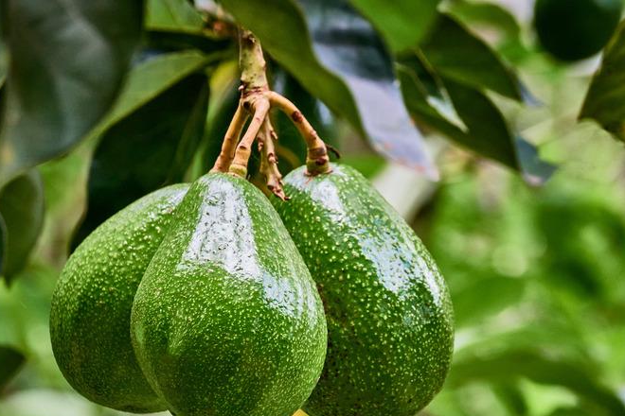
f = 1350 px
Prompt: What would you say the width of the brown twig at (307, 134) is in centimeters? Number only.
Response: 0.6

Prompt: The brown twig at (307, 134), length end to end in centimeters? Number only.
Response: 4.5

